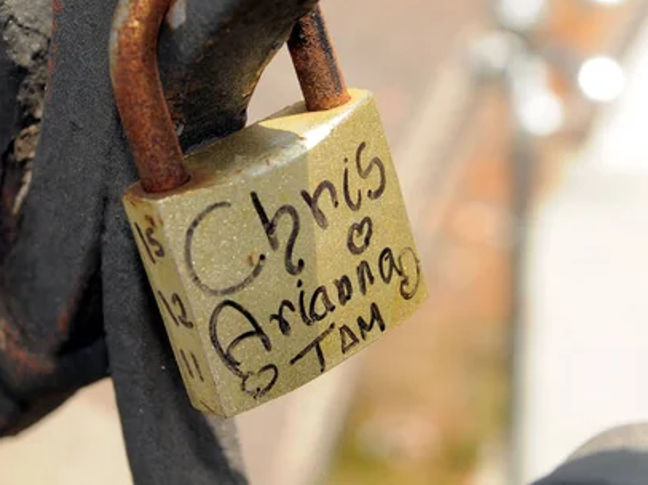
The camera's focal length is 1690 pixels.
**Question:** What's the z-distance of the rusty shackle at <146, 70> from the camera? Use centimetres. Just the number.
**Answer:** 24.2

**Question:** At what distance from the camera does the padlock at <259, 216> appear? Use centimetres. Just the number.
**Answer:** 25.3

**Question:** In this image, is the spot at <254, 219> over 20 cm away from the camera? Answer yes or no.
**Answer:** yes

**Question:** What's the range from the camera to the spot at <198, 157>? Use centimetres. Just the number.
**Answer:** 25.8

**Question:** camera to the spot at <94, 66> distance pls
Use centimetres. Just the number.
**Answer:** 25.8

